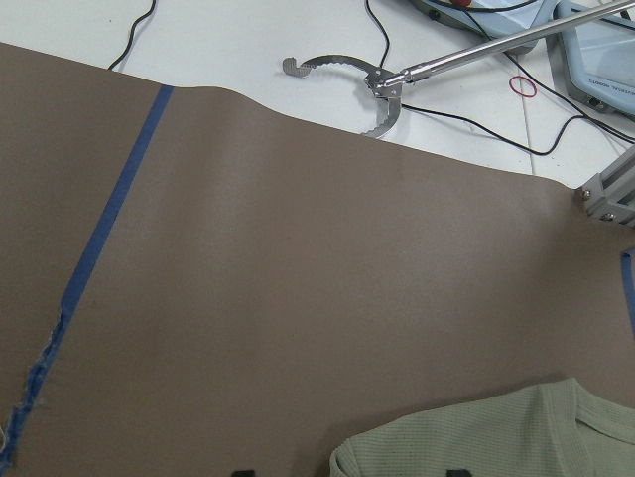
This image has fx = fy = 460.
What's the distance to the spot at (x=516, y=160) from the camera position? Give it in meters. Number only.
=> 0.580
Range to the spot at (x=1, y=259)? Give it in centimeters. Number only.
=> 28.0
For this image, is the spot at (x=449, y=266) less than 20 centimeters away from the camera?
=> No
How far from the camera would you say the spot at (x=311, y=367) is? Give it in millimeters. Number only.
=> 287
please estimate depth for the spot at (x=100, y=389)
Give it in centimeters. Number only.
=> 25.6
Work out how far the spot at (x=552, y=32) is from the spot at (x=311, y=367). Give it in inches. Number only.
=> 24.3
